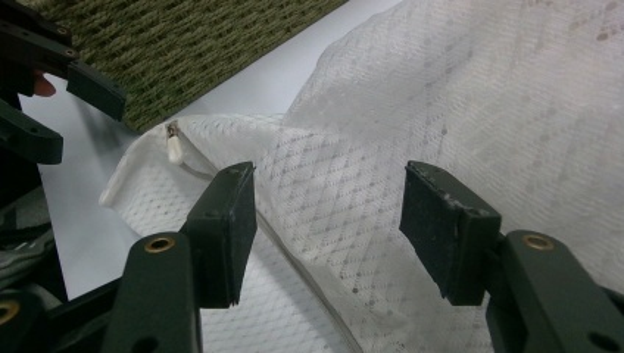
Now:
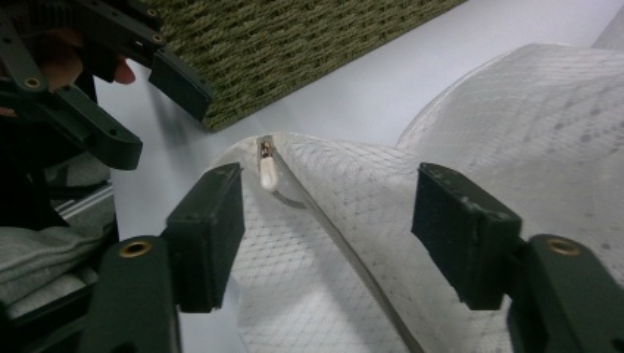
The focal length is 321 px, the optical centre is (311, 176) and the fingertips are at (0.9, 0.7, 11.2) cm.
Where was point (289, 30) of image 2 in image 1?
[195, 31]
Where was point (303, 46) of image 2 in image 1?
[213, 45]
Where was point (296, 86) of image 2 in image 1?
[214, 82]
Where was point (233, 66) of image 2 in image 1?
[147, 70]
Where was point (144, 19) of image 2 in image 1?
[56, 37]
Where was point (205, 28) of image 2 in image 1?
[112, 36]
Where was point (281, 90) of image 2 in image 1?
[200, 88]
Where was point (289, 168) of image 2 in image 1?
[191, 142]
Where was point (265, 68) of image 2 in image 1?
[180, 68]
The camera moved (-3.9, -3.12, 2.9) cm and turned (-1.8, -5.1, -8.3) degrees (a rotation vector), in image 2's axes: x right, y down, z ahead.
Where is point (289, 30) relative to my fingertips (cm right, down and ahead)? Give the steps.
Same point in image 1: (195, 31)
Lens distortion: small
With the camera's turn undone = (195, 31) rotated by (1.8, 5.1, 8.3) degrees = (247, 9)
Disparity in x = 247 - 289 = -42 px
Pixels from centre = 247 - 311 = -64 px
Depth = (focal length · move right - pixels from centre · move ahead) / disparity = (321 · (-3.9) - (-64) · 2.9) / (-42) = (-1251.9 - (-185.6)) / (-42) = -1066.3 / (-42) = 25.4 cm
Right of the camera = (x - centre x) · depth / focal length = (289 - 311) · 25.4 / 321 = -1.7 cm
Down from the camera = (y - centre y) · depth / focal length = (30 - 176) · 25.4 / 321 = -11.6 cm
From the fingertips = (right, down, depth) - fingertips = (-1.7, -11.6, 25.4) - (0.9, 0.7, 11.2) = (-2.6, -12.3, 14.2) cm
Is that point where the fingertips would close? no
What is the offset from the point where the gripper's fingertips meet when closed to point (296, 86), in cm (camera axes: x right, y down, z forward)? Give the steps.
Same point in image 1: (214, 82)
Lens distortion: small
With the camera's turn undone = (214, 82) rotated by (1.8, 5.1, 8.3) degrees = (259, 62)
Disparity in x = 259 - 296 = -37 px
Pixels from centre = 259 - 311 = -52 px
Depth = (focal length · move right - pixels from centre · move ahead) / disparity = (321 · (-3.9) - (-52) · 2.9) / (-37) = (-1251.9 - (-150.8)) / (-37) = -1101.1 / (-37) = 29.8 cm
Right of the camera = (x - centre x) · depth / focal length = (296 - 311) · 29.8 / 321 = -1.4 cm
Down from the camera = (y - centre y) · depth / focal length = (86 - 176) · 29.8 / 321 = -8.4 cm
From the fingertips = (right, down, depth) - fingertips = (-1.4, -8.4, 29.8) - (0.9, 0.7, 11.2) = (-2.3, -9.1, 18.6) cm
Is that point where the fingertips would close? no
